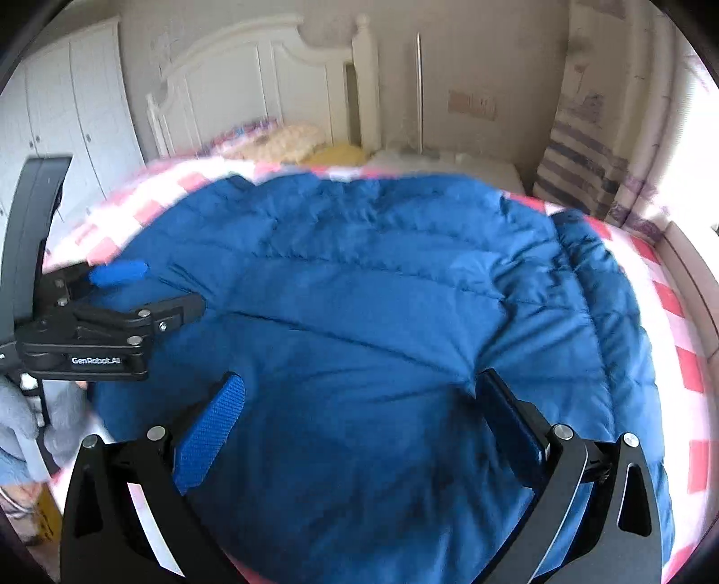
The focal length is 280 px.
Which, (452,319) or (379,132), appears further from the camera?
(379,132)

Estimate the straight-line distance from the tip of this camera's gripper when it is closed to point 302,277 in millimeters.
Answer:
67

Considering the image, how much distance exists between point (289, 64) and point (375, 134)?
51.0 centimetres

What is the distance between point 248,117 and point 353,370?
1.42m

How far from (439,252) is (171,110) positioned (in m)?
1.88

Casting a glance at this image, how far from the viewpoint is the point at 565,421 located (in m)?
0.09

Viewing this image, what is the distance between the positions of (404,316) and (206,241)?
18.0cm

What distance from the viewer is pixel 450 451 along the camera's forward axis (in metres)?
0.10

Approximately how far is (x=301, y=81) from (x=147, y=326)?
1203mm

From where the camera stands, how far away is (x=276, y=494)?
0.286 ft

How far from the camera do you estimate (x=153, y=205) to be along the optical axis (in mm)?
388

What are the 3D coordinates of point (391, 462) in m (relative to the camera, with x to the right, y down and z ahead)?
(0.012, 0.067, 0.096)

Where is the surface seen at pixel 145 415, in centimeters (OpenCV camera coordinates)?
(-11.4, 6.3, 10.3)

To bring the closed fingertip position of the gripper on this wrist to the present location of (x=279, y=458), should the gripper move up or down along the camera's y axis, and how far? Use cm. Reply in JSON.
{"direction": "down", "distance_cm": 3.3}

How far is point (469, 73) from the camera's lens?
700 mm

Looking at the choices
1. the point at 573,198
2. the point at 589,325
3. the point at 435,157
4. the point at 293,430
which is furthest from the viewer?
the point at 435,157

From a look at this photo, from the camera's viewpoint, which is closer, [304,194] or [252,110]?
[304,194]

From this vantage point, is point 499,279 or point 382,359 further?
point 499,279

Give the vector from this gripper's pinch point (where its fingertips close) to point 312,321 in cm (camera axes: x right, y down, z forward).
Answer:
(-2.6, -2.3, 1.2)

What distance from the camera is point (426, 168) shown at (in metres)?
0.81

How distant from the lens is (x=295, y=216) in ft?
0.72

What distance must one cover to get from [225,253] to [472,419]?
0.19 meters

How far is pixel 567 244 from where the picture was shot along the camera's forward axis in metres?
0.19

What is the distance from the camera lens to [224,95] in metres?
0.99

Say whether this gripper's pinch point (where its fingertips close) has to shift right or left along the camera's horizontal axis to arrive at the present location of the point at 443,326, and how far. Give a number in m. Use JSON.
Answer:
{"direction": "right", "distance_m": 0.040}

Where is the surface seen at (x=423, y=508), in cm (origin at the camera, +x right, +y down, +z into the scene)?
(2.5, 8.2, 8.1)

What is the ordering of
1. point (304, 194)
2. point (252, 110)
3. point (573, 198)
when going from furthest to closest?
1. point (252, 110)
2. point (573, 198)
3. point (304, 194)
